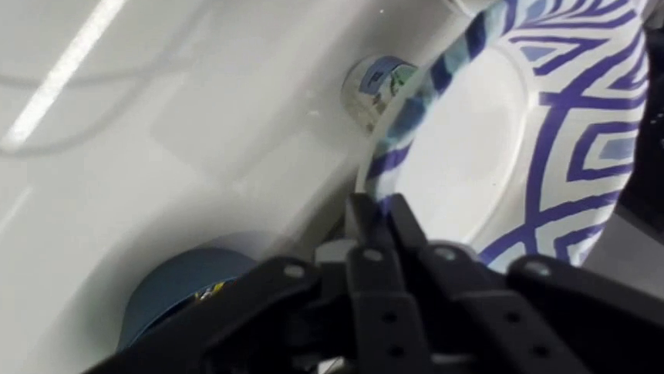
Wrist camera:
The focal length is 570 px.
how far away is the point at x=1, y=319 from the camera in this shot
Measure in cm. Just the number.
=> 40.7
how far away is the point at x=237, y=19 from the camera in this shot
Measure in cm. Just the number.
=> 36.8
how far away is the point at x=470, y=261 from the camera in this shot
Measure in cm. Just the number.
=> 13.0
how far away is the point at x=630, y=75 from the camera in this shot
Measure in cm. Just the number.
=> 19.7
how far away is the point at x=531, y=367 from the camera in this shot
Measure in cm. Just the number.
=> 9.0
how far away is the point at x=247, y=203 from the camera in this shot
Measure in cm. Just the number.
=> 47.5
